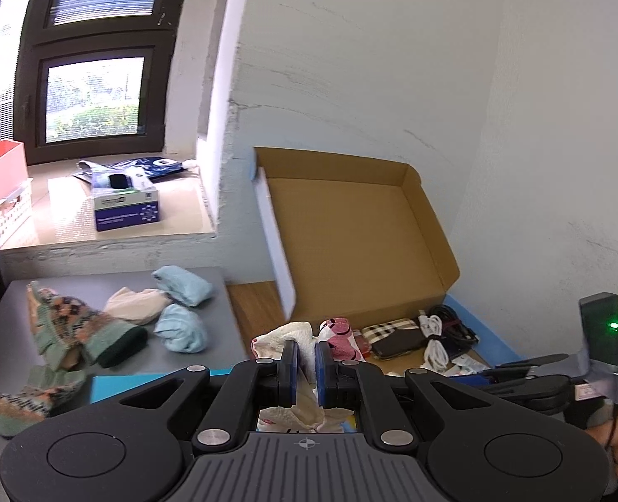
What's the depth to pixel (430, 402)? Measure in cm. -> about 7.1 centimeters
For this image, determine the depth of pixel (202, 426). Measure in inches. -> about 2.3 inches
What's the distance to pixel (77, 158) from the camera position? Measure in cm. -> about 102.2 centimeters
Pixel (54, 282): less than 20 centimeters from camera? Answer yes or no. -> no
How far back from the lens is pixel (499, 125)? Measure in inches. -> about 22.8 inches
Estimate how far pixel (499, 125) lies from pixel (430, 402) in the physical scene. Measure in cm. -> about 73.4 centimeters
